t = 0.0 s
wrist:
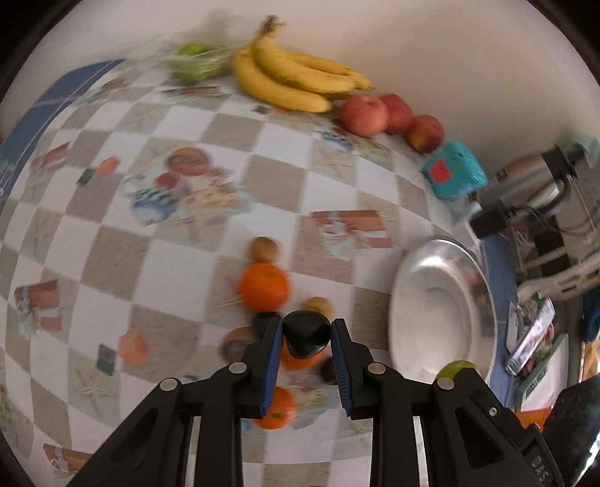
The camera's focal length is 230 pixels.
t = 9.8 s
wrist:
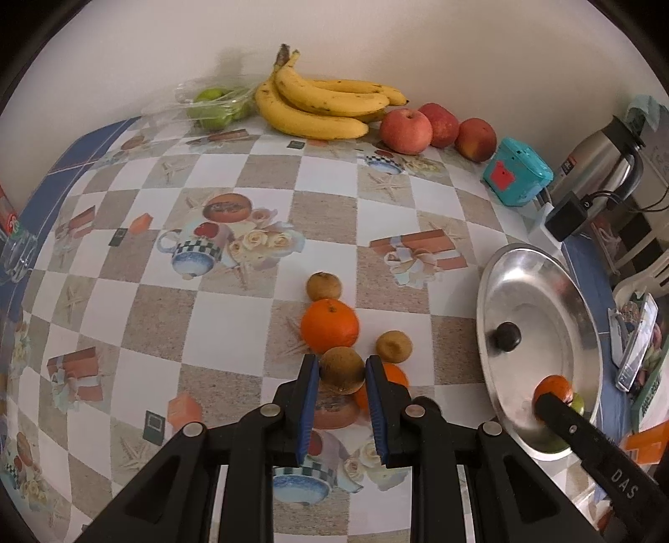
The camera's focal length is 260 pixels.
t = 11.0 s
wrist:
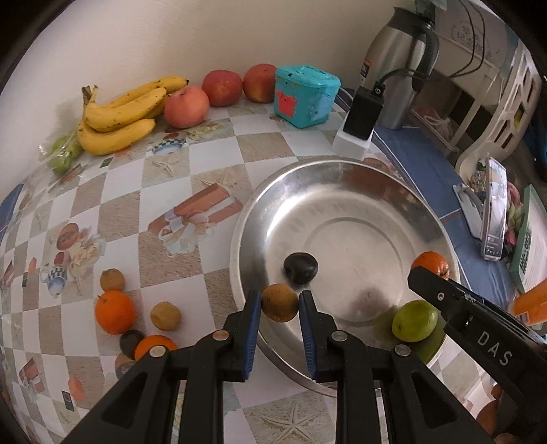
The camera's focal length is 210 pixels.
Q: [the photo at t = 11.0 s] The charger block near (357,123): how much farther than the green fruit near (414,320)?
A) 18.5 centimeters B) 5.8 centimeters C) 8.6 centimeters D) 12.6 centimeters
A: C
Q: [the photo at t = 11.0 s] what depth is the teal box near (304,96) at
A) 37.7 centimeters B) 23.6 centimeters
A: B
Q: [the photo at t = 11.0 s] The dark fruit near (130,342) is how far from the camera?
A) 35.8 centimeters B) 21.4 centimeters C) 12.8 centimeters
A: C
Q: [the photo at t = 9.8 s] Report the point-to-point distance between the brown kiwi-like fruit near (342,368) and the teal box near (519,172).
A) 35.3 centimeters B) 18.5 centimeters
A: A
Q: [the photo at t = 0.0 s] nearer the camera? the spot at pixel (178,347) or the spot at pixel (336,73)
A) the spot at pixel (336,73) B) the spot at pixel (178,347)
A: B
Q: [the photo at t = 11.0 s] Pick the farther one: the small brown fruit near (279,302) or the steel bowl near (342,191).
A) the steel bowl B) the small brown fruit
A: A
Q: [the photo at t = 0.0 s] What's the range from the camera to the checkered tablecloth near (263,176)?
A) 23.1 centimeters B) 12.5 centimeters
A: A
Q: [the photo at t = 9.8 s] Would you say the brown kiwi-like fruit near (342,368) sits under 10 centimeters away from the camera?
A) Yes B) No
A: B
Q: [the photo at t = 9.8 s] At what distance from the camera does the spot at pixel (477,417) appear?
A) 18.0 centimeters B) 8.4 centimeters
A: A
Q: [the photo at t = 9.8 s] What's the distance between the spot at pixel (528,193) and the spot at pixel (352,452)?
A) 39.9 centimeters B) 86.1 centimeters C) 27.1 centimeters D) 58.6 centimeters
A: A
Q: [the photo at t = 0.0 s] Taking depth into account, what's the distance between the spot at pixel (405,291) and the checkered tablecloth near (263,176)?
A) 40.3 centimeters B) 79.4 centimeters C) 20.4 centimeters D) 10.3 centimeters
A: C
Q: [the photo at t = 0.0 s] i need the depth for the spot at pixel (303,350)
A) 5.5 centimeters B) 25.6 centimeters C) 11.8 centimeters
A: C
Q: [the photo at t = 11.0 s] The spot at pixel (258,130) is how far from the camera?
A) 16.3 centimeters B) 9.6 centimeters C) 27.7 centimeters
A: C
